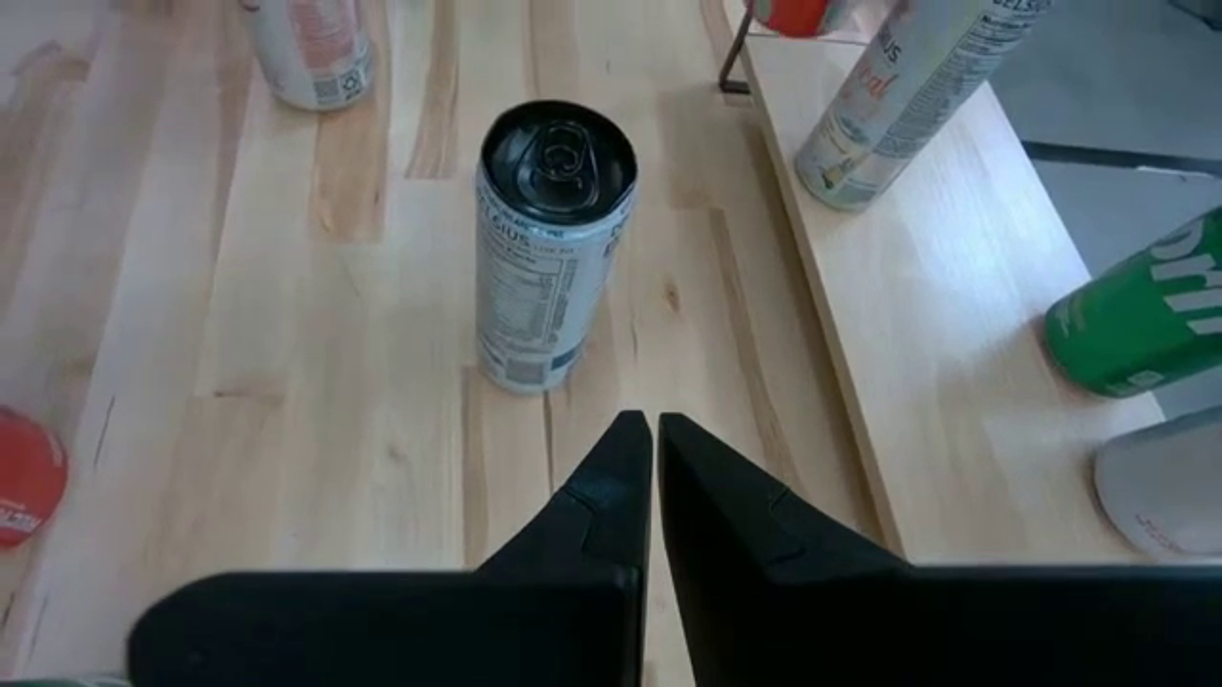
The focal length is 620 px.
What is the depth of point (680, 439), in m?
0.09
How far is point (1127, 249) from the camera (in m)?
1.72
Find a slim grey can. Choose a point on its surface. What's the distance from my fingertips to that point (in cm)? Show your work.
Where the fingertips would meet: pixel (669, 444), depth ≈ 10.9 cm
Slim grey can: pixel (550, 249), depth ≈ 21.5 cm
Forward = object depth - fingertip depth = 21.5 - 10.9 = 10.6 cm
Right of the fingertips ≈ -3.1 cm
Down from the fingertips ≈ -5.0 cm
Total distance = √(forward² + right² + down²) = √(10.6² + (-3.1)² + (-5.0)²) = 12.1 cm
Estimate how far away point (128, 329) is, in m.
0.32
